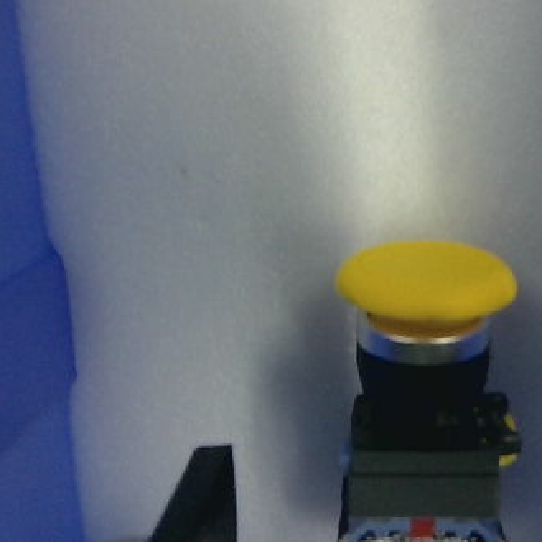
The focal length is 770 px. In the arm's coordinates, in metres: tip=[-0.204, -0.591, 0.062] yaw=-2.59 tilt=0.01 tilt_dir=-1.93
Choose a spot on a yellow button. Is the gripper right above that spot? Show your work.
Yellow button: at (442, 282)
Going straight down, the gripper lands at: (427, 473)
Error right in the image ≈ 0.004 m
Error up in the image ≈ 0.040 m
Image right, in the arm's axes = (cos(yaw), sin(yaw)) = (cos(-2.59), sin(-2.59)) = (-0.852, -0.524)
Image up, in the arm's axes = (-sin(yaw), cos(yaw)) = (0.524, -0.852)
Move = error right · image right + error up · image up = 0.004 · (-0.852, -0.524) + 0.040 · (0.524, -0.852) = (0.018, -0.036) m
New position = tip + move = (-0.204, -0.591) + (0.018, -0.036) = (-0.186, -0.627) m
Length of the move = √(0.018² + (-0.036)²) = 0.040 m
Lined up (within 0.02 m)? 0.040 ≥ 0.02, so no
